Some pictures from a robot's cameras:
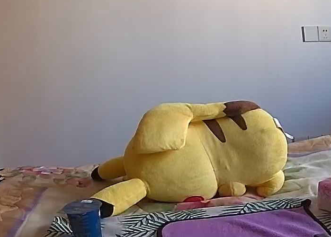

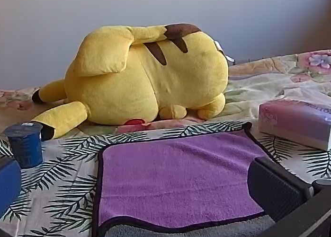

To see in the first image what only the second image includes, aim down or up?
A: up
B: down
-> B
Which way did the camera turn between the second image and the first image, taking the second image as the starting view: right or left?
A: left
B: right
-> A
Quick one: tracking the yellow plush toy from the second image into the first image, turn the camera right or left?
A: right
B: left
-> A
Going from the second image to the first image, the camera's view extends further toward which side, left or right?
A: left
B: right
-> A
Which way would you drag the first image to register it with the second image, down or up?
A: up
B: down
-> A
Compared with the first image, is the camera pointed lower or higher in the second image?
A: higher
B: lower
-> B
